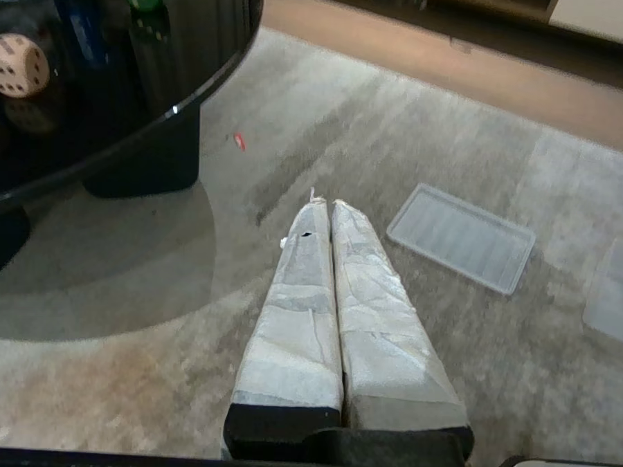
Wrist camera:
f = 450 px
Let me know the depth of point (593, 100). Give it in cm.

Roughly 134.5 cm from the viewpoint.

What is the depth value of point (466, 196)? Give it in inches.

Looks like 41.7 in.

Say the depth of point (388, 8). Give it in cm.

I'd estimate 166.6 cm.

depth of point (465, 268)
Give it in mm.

It's 921 mm away.

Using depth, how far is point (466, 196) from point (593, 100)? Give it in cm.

I get 61.9 cm.

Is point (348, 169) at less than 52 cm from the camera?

no

